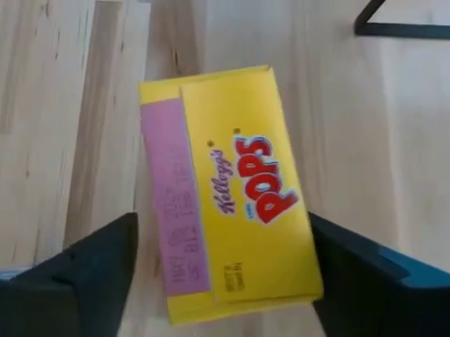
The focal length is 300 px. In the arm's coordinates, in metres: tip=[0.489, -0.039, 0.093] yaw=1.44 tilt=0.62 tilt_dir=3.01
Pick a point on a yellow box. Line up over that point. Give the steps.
Yellow box: at (230, 220)
Where the gripper would land: (216, 220)
Offset right in the picture ≈ 0.002 m
Offset up in the picture ≈ -0.002 m
Picture right, in the arm's axes = (cos(yaw), sin(yaw)) = (cos(1.44), sin(1.44)) = (0.130, 0.991)
Picture up, in the arm's axes = (-sin(yaw), cos(yaw)) = (-0.991, 0.130)
Move = offset right × picture right + offset up × picture up = 0.002 × (0.130, 0.991) + (-0.002) × (-0.991, 0.130) = (0.002, 0.002) m
Goal = tip + move = (0.489, -0.039) + (0.002, 0.002) = (0.491, -0.037) m
Distance to move = √(0.002² + 0.002²) = 0.003 m
Lined up before moving (within 0.02 m)? 0.003 < 0.02, so yes
